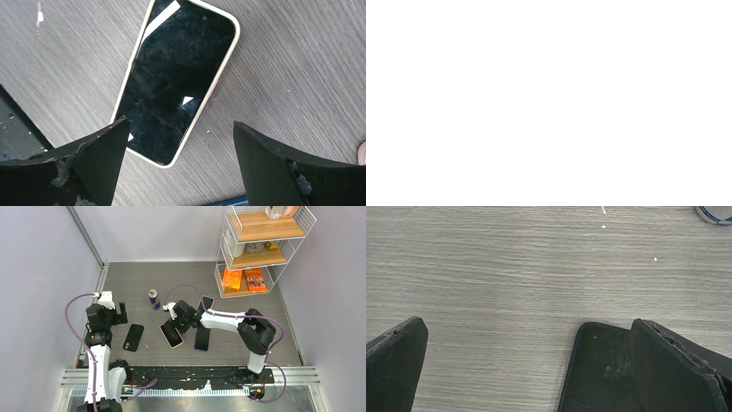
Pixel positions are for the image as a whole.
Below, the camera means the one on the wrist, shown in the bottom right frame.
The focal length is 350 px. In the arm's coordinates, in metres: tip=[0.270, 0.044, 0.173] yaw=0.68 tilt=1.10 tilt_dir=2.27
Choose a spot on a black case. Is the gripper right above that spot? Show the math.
Black case: pixel (602, 404)
Going straight down, the gripper lands at: (541, 345)
Offset right in the picture ≈ 0.050 m
Offset up in the picture ≈ -0.049 m
Picture right, in the arm's axes = (cos(yaw), sin(yaw)) = (cos(0.68), sin(0.68)) = (0.778, 0.629)
Picture up, in the arm's axes = (-sin(yaw), cos(yaw)) = (-0.629, 0.778)
Move = offset right · picture right + offset up · picture up = 0.050 · (0.778, 0.629) + (-0.049) · (-0.629, 0.778) = (0.070, -0.007) m
New position = tip + move = (0.270, 0.044) + (0.070, -0.007) = (0.340, 0.037) m
Distance to move = √(0.070² + (-0.007)²) = 0.070 m
Lined up (within 0.02 m)? 0.070 ≥ 0.02, so no
